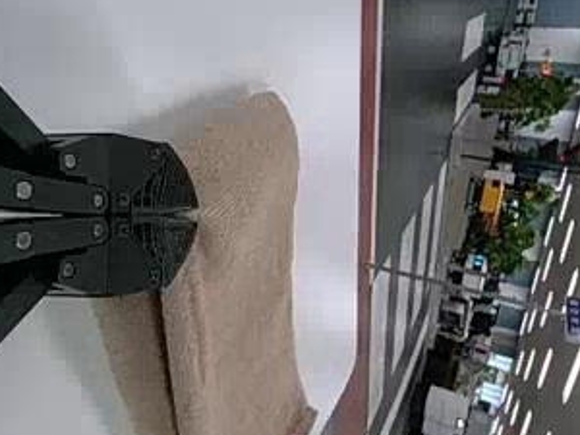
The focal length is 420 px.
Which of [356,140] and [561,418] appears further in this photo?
[561,418]

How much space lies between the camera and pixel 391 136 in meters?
3.620

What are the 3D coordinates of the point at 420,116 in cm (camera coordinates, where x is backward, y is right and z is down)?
(-434.2, 139.9, -107.8)

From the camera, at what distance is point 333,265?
0.557m

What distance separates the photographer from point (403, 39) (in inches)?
134.15

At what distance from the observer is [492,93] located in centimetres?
789.4

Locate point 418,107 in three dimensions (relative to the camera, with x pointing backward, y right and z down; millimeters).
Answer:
(-4226, 1341, -1150)

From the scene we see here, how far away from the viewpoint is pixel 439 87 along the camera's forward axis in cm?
495.5

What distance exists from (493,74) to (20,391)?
31.458 feet

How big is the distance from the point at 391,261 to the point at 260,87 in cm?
422.7

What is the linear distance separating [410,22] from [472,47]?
12.154 feet

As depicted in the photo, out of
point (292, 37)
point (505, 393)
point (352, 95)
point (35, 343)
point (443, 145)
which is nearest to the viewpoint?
point (35, 343)

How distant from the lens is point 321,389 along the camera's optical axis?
620 mm

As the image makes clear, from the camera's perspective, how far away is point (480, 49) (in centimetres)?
734.1

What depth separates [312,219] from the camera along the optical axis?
476mm

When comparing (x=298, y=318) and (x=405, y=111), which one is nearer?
(x=298, y=318)

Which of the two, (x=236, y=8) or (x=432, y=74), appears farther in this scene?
(x=432, y=74)

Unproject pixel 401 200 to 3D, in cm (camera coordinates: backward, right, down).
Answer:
(-426.3, 116.2, -18.3)

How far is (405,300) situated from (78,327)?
5.486m

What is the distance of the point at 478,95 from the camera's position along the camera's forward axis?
7834mm

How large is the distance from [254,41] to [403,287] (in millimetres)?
5142

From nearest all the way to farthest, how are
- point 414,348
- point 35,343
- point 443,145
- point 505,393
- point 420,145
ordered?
1. point 35,343
2. point 420,145
3. point 443,145
4. point 414,348
5. point 505,393

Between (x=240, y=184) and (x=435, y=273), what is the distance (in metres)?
7.436
